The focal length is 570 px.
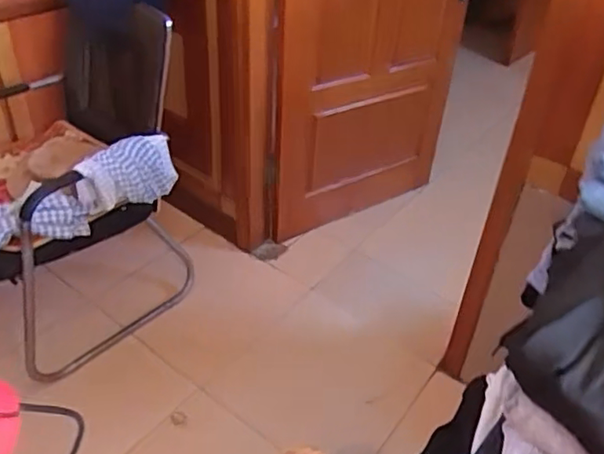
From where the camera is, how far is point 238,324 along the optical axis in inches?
75.36

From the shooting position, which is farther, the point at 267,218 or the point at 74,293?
the point at 267,218

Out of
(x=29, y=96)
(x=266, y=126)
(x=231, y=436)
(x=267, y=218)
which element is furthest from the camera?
(x=267, y=218)

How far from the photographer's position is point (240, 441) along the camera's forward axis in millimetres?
1578

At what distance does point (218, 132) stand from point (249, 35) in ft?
1.383

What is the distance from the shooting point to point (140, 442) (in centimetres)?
157.7

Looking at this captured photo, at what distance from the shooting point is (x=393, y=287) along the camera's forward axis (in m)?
2.023

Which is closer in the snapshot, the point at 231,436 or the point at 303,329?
the point at 231,436

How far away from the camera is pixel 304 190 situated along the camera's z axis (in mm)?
2120

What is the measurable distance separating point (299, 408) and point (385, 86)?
46.85 inches

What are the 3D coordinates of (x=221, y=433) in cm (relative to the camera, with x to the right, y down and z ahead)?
(-21.0, 54.9, 160.6)

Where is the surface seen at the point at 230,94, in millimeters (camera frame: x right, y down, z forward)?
(-244, -458, 1962)

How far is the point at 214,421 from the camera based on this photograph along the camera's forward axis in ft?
5.361

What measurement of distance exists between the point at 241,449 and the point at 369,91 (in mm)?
1271

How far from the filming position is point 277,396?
1697 millimetres

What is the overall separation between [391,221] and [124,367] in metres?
1.099

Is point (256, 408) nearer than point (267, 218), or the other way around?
point (256, 408)

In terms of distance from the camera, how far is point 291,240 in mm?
2222

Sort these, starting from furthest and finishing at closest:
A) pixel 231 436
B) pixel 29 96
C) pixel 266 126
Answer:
pixel 266 126, pixel 29 96, pixel 231 436

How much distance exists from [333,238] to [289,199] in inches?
9.15

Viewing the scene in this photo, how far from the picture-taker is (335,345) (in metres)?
1.866

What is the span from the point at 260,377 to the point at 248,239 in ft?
2.144

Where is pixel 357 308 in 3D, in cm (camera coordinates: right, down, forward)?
(19.5, 27.8, 198.2)
